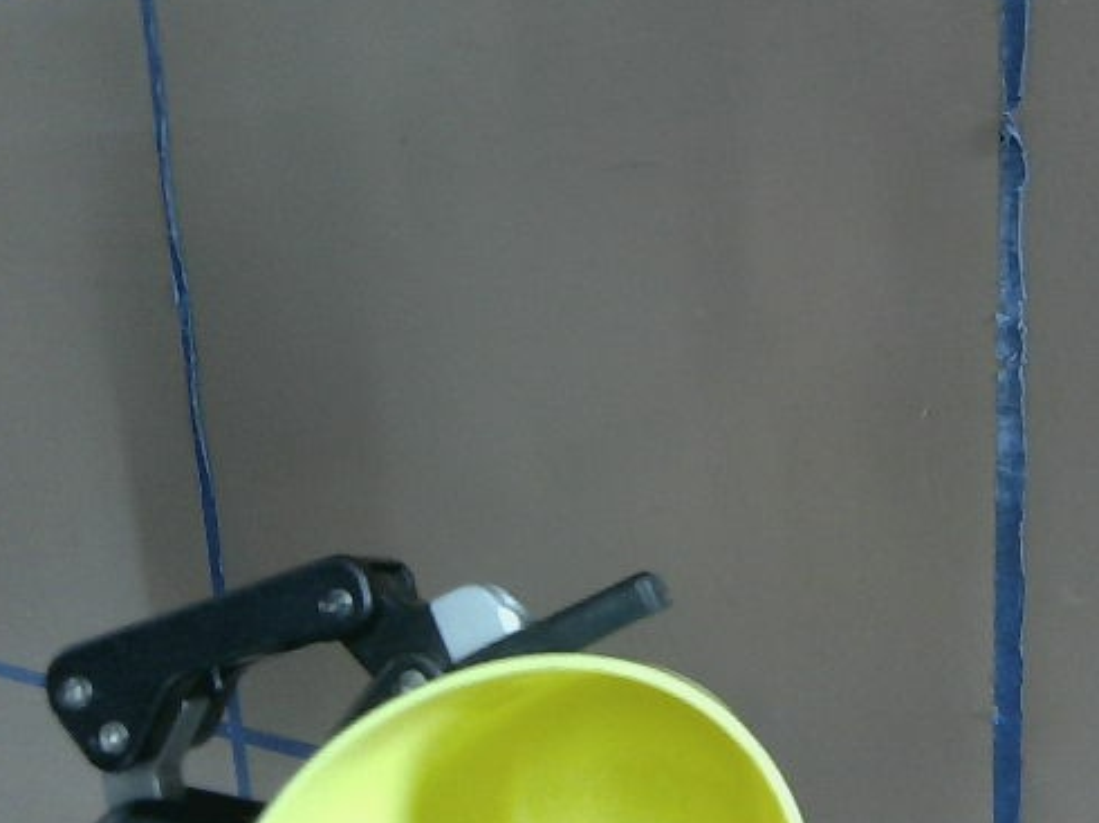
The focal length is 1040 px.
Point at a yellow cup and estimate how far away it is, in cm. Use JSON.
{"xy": [552, 779], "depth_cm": 19.3}
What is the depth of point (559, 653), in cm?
17.1
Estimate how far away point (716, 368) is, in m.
0.39
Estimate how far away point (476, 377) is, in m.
0.44
